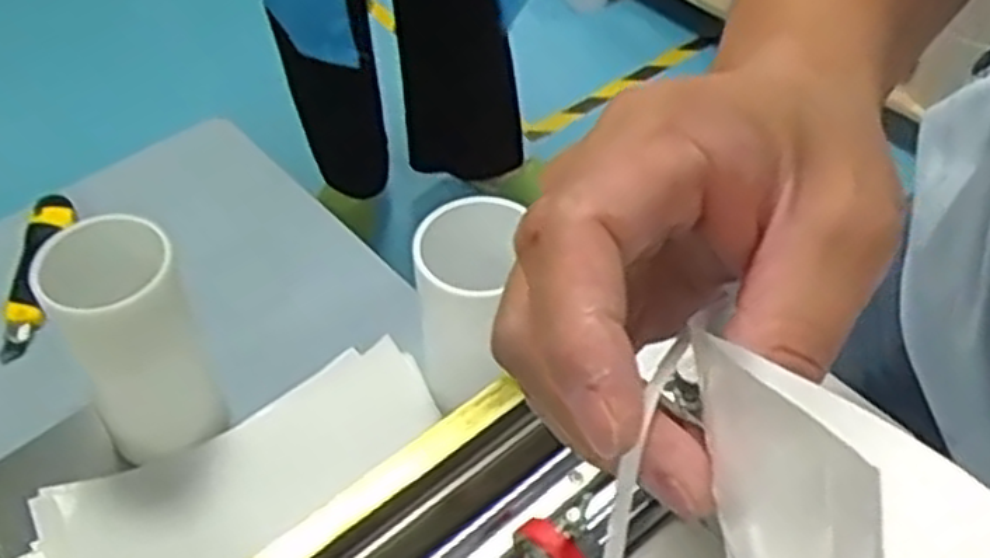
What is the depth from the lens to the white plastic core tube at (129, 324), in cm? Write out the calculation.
Edge pixels: (78, 221), (198, 443)
True size across the line of sight ~ 17.5 cm
Apparent size = sqrt((198 - 78)**2 + (443 - 221)**2) = 252 px
Focal length ~ 990 px
Distance = focal length * true size / apparent size = 990 * 17.5 / 252 = 68.8 cm
